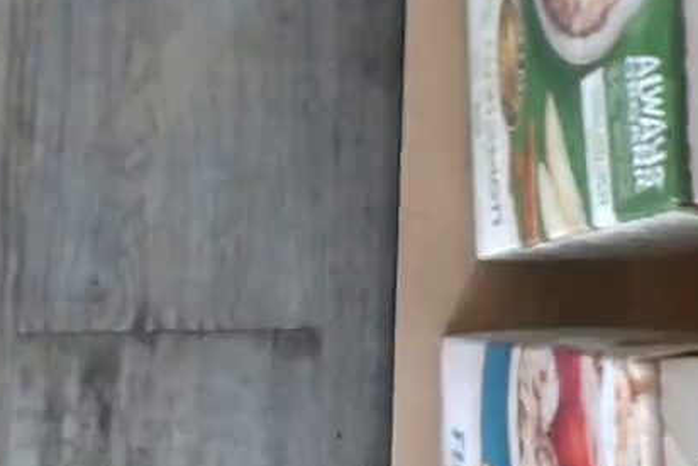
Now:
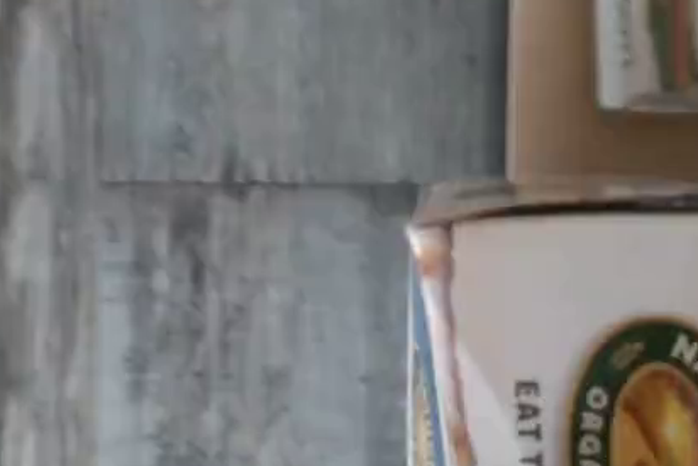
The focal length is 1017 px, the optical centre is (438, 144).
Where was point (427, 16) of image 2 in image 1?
[330, 177]
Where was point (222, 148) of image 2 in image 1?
[135, 298]
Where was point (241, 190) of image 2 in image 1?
[151, 338]
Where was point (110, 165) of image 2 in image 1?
[27, 316]
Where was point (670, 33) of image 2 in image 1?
[526, 202]
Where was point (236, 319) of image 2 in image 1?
[140, 462]
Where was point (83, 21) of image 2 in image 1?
[10, 180]
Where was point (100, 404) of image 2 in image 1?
out of view
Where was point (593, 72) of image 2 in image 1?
[473, 230]
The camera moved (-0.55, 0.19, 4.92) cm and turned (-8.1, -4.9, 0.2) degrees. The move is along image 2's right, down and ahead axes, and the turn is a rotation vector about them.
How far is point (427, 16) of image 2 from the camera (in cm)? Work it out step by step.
In image 1: (330, 177)
Lens distortion: small
Corrected for the turn = (330, 177) rotated by (8.1, 4.9, -0.2) degrees = (417, 33)
Shift in y = 33 - 16 = 17 px
Pixels from centre = 33 - 144 = -111 px
Depth = (focal length * move down - pixels from centre * move ahead) / shift = (1017 * 0.19 - (-111) * 4.92) / 17 = (193.23 - (-546.12)) / 17 = 739.35 / 17 = 43.5 cm
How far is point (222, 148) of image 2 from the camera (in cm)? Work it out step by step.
In image 1: (135, 298)
Lens distortion: small
Corrected for the turn = (135, 298) rotated by (8.1, 4.9, -0.2) degrees = (231, 152)
Shift in x = 231 - 222 = 9 px, too small to triangulate
Estimated depth ~ 42.3 cm
